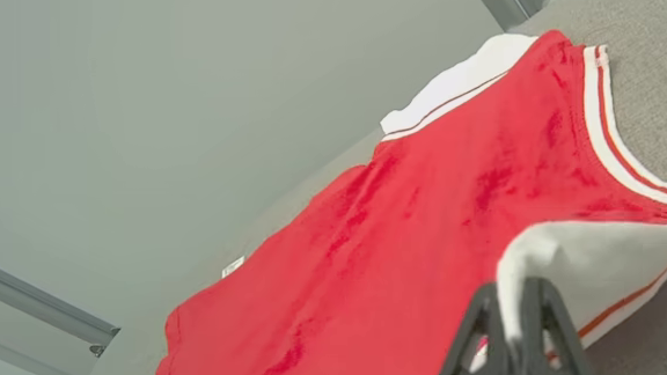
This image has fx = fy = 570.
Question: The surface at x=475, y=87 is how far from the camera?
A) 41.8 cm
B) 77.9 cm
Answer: A

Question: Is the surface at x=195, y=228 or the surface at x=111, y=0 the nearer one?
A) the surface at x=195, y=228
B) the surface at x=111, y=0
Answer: B

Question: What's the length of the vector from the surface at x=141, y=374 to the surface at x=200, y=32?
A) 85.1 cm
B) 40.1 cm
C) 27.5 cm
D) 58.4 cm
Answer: B

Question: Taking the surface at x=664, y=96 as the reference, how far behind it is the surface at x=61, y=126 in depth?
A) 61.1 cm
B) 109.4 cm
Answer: A

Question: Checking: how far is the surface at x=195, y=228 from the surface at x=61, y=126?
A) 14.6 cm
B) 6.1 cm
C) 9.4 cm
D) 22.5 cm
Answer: D

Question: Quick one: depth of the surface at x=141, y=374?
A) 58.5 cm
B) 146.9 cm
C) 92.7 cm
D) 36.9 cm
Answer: A

